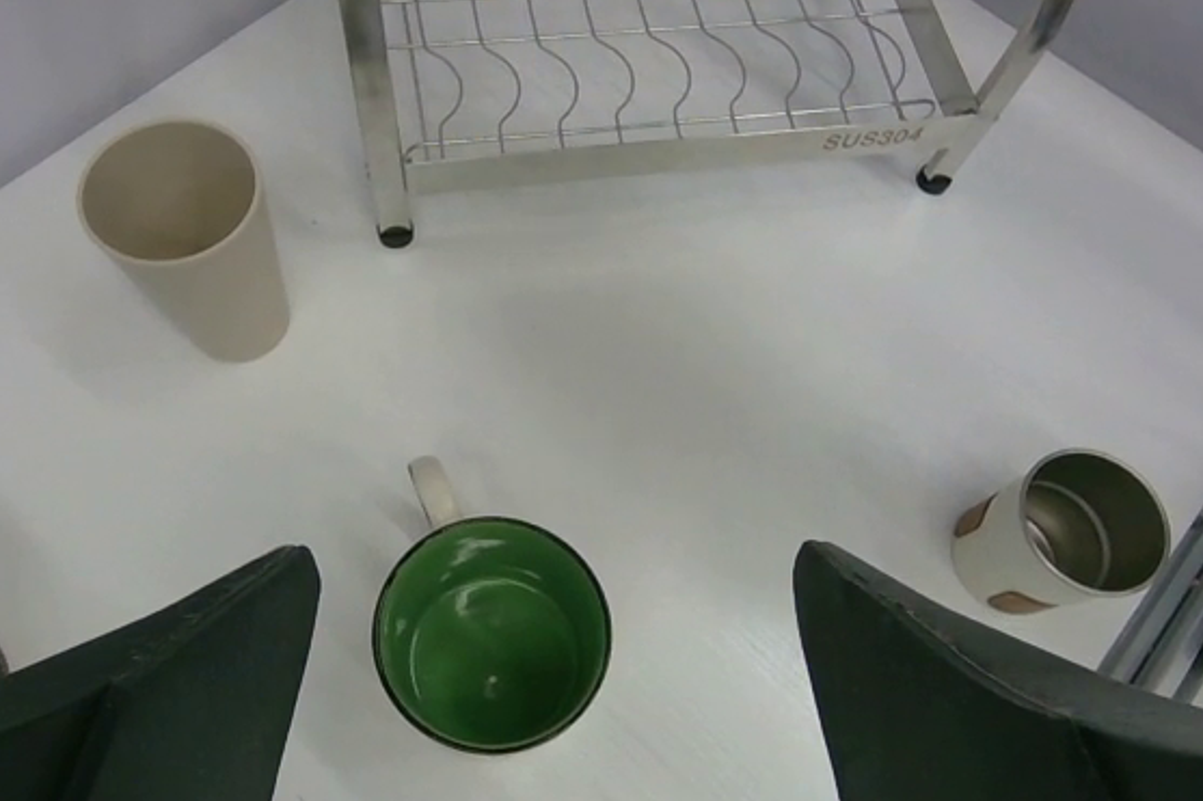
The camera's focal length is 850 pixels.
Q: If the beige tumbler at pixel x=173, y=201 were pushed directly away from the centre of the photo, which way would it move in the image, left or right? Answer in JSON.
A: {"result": "left"}
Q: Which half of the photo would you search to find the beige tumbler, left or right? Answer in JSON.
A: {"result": "left"}
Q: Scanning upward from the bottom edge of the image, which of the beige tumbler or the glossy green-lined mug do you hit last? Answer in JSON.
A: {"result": "the beige tumbler"}
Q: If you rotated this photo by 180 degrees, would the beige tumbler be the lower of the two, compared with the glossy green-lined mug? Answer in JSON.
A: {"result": "yes"}
